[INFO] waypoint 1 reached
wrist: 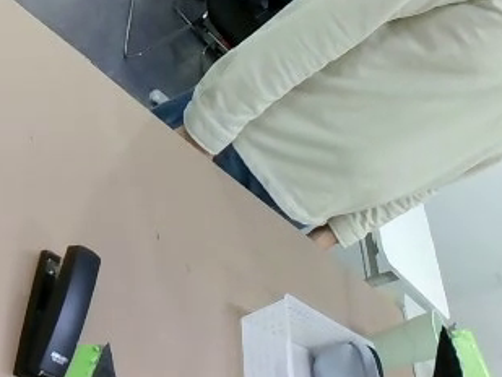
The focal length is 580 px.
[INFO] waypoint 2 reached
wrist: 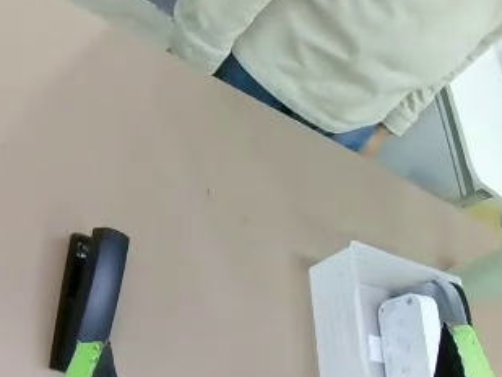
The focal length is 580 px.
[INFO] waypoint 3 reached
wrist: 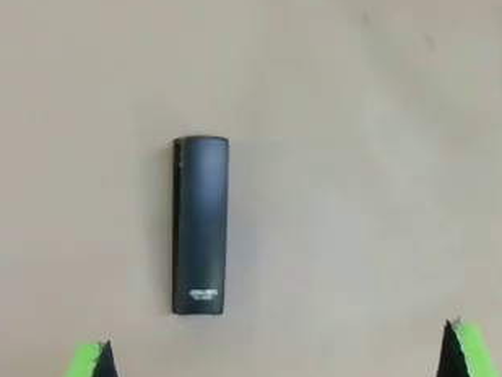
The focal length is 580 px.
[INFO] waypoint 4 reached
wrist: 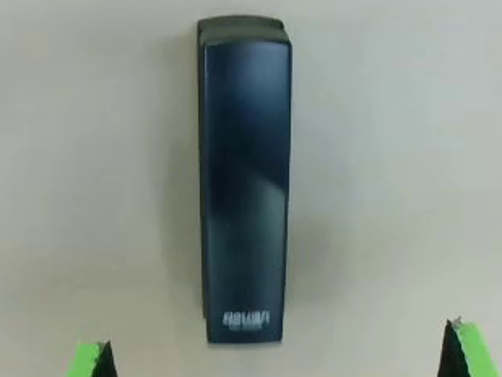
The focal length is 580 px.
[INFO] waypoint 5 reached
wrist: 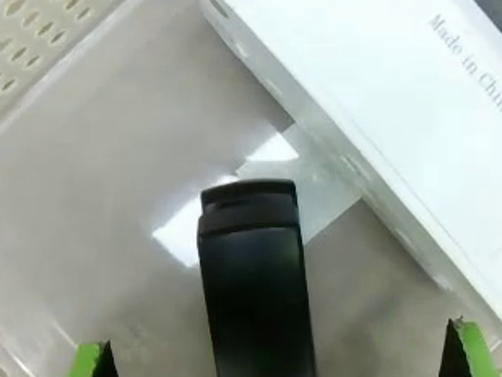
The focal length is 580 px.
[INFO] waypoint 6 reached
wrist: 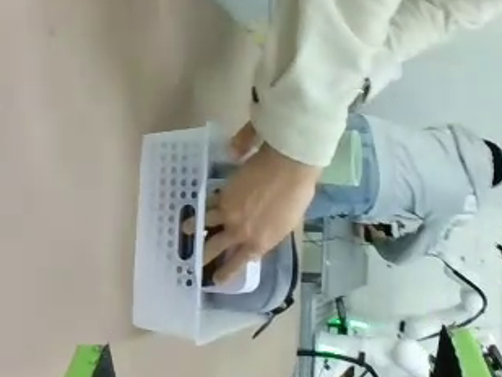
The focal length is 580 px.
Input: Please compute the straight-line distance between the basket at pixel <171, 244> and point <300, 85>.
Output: 19.9 cm or so.
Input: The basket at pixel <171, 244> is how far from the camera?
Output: 56.3 cm from the camera.
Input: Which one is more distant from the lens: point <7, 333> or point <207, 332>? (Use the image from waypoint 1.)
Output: Point <207, 332>, it's more distant.
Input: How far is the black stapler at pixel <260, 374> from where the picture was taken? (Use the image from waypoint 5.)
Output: Depth: 16.3 cm.
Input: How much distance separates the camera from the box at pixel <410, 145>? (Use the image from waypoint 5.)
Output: Around 13.6 cm.
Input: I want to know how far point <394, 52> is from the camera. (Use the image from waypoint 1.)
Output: About 82.2 cm.
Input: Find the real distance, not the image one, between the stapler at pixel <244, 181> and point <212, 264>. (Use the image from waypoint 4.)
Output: The distance is about 3.1 cm.
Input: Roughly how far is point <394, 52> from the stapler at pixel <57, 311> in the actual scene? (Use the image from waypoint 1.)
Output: Looks like 60.1 cm.
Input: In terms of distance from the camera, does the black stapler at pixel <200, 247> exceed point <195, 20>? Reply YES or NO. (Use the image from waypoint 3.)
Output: NO
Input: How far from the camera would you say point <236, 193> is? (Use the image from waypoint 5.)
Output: 17.0 cm from the camera.
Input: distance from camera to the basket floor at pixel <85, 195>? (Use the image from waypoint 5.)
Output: I'd estimate 20.8 cm.
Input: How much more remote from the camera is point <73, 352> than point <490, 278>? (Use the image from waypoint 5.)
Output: Around 7.2 cm, I think.
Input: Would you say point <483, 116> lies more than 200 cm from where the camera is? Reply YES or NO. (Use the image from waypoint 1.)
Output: NO
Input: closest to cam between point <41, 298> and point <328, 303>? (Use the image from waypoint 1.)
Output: Point <41, 298> is nearer.
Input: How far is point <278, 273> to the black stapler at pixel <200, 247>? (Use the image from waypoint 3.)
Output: approx 7.8 cm
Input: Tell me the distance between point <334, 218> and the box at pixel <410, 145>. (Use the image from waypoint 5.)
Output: 7.7 cm
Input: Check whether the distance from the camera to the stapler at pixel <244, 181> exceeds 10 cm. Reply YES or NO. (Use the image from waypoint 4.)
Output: YES
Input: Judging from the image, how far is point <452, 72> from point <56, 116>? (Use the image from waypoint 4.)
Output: About 16.2 cm, straight-line.
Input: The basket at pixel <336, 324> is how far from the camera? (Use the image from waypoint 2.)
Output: About 66.6 cm.
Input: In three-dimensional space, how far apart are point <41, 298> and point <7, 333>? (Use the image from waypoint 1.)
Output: Roughly 4.8 cm in a straight line.
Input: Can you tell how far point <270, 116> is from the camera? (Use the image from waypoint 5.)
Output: Roughly 20.9 cm from the viewpoint.
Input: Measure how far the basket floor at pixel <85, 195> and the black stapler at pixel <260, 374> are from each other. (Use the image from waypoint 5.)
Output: My estimate is 9.3 cm.
